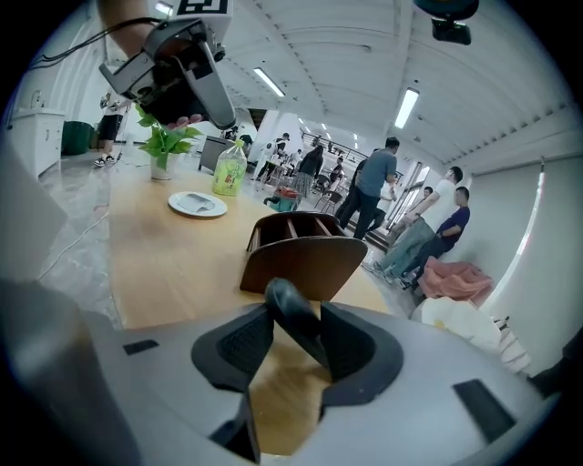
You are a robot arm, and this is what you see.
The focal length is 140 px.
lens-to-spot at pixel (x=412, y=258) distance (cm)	142
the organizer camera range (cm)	17
